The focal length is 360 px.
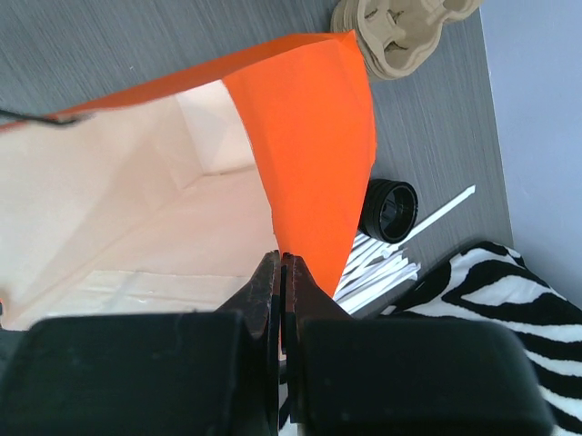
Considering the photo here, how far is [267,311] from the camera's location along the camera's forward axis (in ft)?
0.273

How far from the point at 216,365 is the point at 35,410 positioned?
0.015 metres

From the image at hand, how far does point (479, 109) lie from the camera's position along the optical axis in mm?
610

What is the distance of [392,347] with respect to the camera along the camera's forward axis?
3.3cm

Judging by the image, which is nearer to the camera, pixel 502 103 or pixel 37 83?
pixel 37 83

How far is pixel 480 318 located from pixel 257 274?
1.732 feet

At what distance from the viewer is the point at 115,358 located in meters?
0.032

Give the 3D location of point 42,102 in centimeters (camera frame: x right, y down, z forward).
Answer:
(-25.2, -11.7, 35.5)

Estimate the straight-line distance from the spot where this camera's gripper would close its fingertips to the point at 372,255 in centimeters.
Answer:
44.4

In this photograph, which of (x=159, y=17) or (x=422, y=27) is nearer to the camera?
(x=159, y=17)

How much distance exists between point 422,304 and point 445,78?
36.7cm

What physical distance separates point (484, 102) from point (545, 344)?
1.302 ft

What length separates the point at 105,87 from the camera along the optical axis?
14.74 inches

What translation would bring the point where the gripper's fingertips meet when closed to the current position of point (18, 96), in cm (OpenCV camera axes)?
(-26.6, -13.7, 19.7)

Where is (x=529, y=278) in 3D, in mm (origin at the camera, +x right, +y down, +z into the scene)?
(397, 101, 589)

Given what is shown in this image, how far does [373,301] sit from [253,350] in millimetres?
572

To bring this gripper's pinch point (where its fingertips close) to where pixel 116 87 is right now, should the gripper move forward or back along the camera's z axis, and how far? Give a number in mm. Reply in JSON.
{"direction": "forward", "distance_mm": 230}

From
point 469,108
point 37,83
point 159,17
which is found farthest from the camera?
point 469,108

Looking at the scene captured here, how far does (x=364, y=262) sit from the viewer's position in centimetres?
56.8

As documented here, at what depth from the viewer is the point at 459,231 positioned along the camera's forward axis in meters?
0.656

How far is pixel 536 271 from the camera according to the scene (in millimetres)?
722

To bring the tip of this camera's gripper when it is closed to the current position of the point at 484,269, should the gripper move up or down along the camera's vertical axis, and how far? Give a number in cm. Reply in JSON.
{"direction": "down", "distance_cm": 7.1}

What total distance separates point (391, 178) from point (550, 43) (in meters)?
0.290

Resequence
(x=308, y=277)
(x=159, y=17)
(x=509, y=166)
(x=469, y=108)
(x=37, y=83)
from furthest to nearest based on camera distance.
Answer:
(x=509, y=166), (x=469, y=108), (x=159, y=17), (x=37, y=83), (x=308, y=277)

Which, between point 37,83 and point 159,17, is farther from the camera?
point 159,17

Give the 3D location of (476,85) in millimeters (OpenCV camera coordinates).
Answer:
(311, -223, 595)

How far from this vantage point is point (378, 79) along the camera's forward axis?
42.7cm
